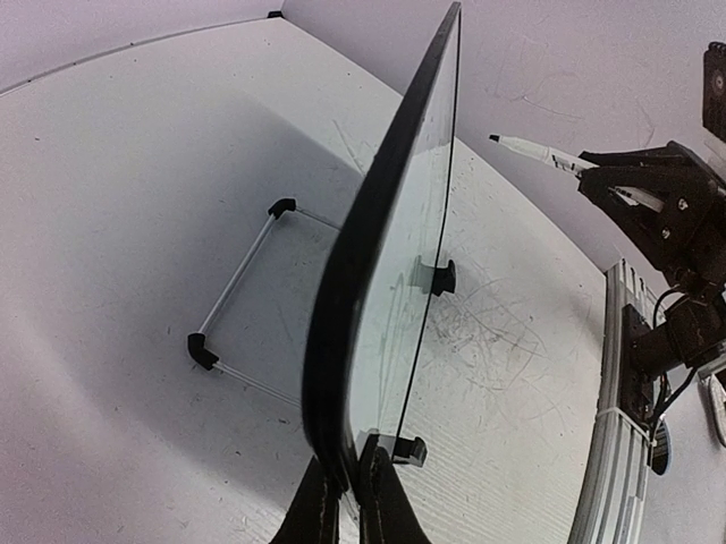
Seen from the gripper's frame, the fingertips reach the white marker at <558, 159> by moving 115 mm to the right, 58 mm up and 137 mm forward.
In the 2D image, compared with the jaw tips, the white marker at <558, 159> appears higher.
